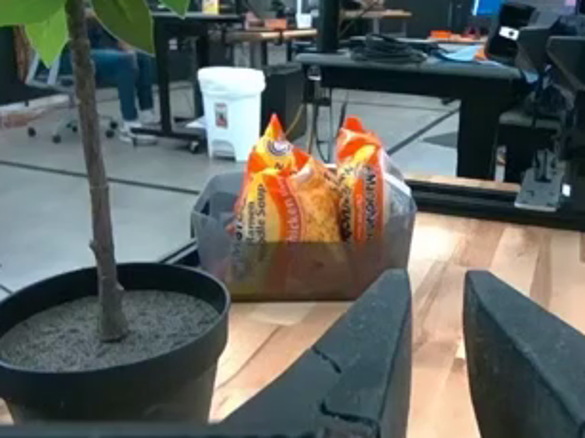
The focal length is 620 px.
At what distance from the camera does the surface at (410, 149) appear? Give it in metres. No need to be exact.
4.32 metres from the camera.

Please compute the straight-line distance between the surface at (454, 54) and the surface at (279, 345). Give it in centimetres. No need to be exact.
The distance is about 88 centimetres.

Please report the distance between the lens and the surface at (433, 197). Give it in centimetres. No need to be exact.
79 centimetres or so.

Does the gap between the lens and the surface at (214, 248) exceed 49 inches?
No

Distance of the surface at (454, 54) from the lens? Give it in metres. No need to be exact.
1.19 metres from the camera.

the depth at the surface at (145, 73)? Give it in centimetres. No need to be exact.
The camera is 522 centimetres from the surface at (145, 73).

